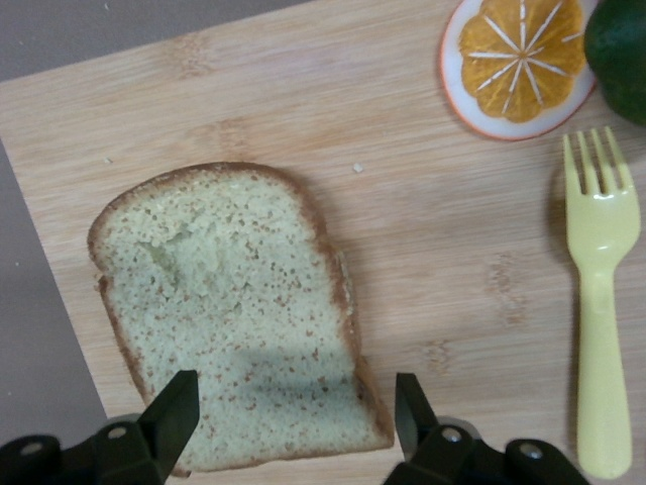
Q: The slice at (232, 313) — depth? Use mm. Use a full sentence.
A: The camera sees the slice at (232, 313) at a depth of 174 mm.
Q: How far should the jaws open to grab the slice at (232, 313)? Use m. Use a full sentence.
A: The slice at (232, 313) is roughly 0.110 m across.
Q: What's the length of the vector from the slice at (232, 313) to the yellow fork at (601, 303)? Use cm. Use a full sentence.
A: Measured in 3D, the distance from the slice at (232, 313) to the yellow fork at (601, 303) is 15.6 cm.
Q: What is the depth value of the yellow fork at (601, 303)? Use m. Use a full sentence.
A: From where the picture was taken, the yellow fork at (601, 303) is about 0.159 m away.
